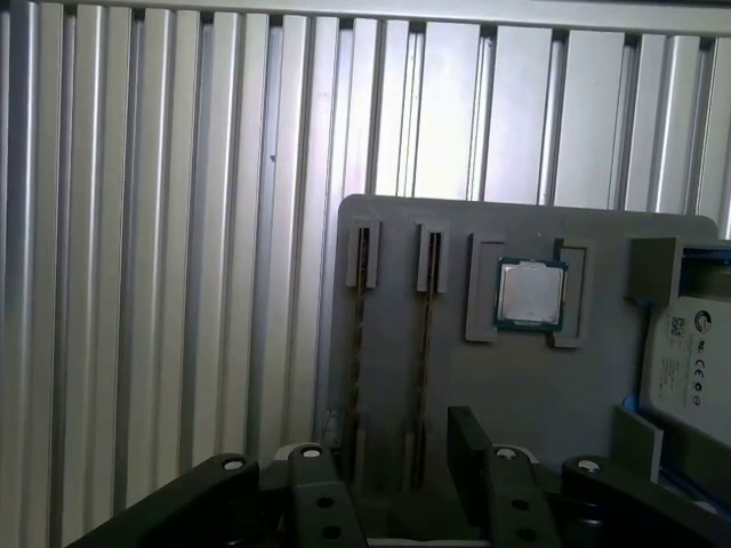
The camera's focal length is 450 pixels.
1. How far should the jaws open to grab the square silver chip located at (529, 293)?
My estimate is 0.036 meters.
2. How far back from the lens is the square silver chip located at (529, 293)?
The depth is 0.234 meters.
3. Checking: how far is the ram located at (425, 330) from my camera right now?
About 0.248 meters.
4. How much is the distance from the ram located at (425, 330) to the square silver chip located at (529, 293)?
approx 0.058 meters
